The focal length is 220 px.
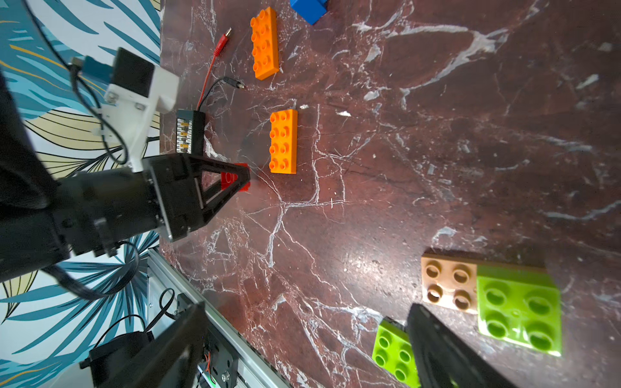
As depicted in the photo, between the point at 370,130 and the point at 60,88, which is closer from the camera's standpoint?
the point at 370,130

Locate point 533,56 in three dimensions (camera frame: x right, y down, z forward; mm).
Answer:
(132, -72, 125)

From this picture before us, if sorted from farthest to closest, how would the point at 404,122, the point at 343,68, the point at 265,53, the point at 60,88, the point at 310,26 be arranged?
the point at 60,88, the point at 265,53, the point at 310,26, the point at 343,68, the point at 404,122

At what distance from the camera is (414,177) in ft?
0.55

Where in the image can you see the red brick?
[232, 178]

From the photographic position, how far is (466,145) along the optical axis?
147 mm

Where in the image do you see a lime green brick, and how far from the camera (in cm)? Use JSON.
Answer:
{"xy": [519, 309], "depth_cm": 11.3}

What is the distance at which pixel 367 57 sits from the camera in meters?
0.19

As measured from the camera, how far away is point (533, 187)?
12.8 centimetres

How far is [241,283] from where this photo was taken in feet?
1.05

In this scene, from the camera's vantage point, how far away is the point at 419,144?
0.16 m

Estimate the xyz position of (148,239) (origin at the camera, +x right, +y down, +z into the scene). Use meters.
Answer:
(-0.415, 0.121, 0.579)

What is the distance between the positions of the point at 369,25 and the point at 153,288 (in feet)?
2.28

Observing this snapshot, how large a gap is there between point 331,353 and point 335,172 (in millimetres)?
175

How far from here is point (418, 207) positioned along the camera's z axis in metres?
0.17

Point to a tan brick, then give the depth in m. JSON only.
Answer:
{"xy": [448, 285], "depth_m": 0.149}

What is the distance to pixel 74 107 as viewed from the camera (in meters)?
0.44

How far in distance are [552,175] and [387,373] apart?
7.19 inches

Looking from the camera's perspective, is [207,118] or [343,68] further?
[207,118]

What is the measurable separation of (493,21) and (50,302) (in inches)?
31.47
